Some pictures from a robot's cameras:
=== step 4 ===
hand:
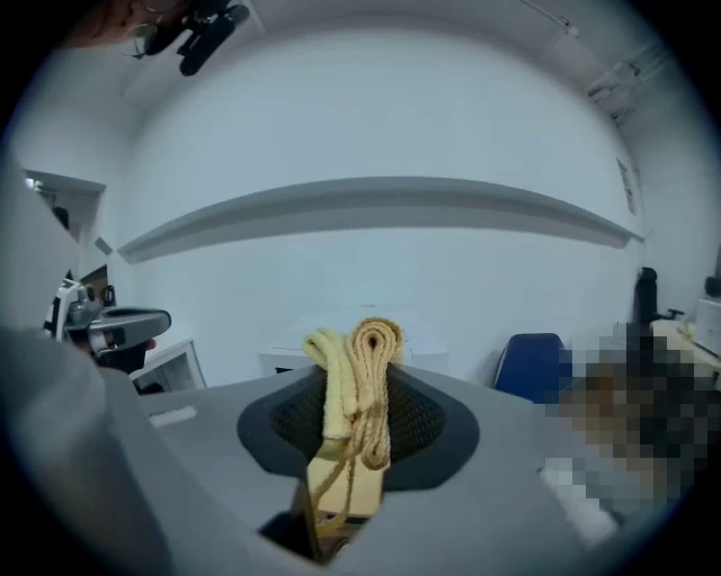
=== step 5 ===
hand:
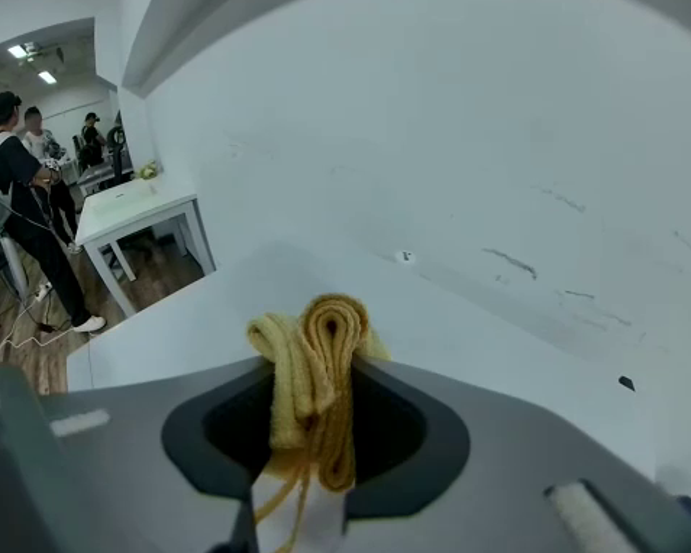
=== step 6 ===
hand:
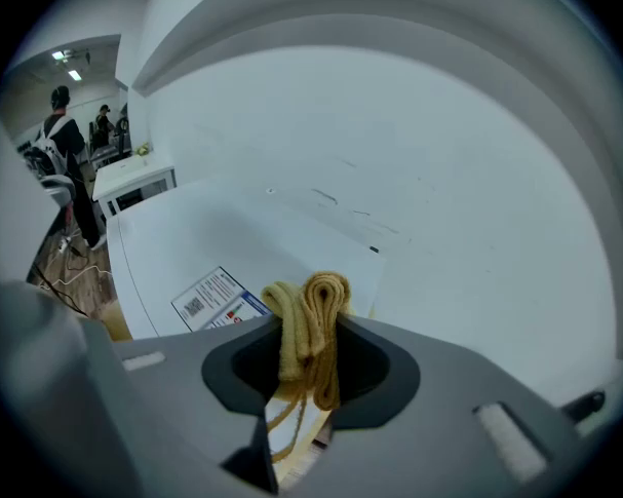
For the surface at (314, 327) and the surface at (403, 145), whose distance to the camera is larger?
the surface at (403, 145)

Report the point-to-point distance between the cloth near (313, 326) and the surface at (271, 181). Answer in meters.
0.454 m

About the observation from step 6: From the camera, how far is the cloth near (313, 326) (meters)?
0.086 m

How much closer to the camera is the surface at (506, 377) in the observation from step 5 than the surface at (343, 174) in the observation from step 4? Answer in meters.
0.404 m

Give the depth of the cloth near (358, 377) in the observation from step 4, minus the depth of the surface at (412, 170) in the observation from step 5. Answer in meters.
-0.190 m

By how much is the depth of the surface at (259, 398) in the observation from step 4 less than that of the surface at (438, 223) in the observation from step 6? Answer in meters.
0.212 m

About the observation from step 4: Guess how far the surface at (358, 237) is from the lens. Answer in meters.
0.728 m

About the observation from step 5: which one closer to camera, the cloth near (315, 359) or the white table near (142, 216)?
the cloth

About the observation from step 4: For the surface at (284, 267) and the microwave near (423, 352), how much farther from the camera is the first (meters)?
0.438 m

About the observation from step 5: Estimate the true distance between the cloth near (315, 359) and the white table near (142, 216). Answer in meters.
1.153 m

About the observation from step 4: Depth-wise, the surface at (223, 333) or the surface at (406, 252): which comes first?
the surface at (406, 252)

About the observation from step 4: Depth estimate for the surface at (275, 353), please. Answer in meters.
0.356 m

